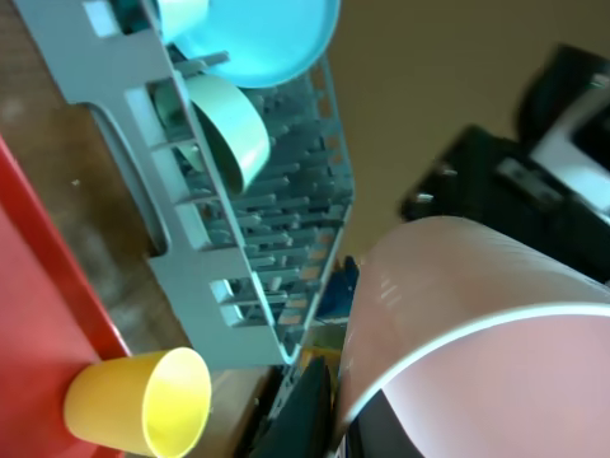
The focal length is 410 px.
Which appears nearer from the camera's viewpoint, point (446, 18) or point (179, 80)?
point (179, 80)

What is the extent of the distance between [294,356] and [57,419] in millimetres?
231

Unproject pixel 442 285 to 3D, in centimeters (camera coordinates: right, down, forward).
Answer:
(2.7, 1.1, 7.7)

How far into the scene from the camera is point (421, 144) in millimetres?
787

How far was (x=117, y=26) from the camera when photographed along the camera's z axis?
0.319m

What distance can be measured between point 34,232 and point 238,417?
13.62 inches

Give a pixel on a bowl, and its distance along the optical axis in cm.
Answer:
(233, 127), 34.5 cm

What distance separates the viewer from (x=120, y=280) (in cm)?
38.6

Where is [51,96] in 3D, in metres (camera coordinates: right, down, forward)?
(-0.199, -0.105, 0.342)

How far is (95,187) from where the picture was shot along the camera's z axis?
0.372 metres

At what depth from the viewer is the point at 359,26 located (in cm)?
74.9

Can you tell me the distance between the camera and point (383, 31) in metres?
0.743

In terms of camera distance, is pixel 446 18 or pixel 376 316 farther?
pixel 446 18

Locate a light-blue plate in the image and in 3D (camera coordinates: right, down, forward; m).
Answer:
(263, 31), at (-0.044, -0.214, 0.452)

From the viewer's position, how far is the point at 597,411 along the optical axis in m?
0.094

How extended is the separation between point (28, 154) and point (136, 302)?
154mm

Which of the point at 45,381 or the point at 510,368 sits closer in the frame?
the point at 510,368

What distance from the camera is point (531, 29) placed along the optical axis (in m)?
0.670

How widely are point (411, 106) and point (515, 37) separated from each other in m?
0.209
